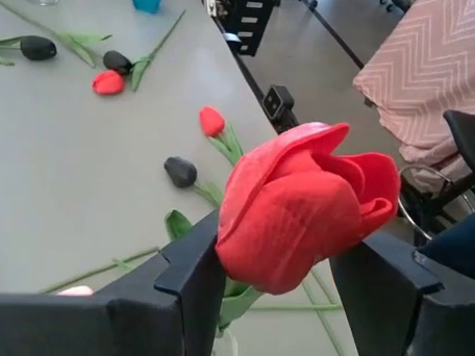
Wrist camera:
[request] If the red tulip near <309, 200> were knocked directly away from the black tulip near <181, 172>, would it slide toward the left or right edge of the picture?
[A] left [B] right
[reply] B
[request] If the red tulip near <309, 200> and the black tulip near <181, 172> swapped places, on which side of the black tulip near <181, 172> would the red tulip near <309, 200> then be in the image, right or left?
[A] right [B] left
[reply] B
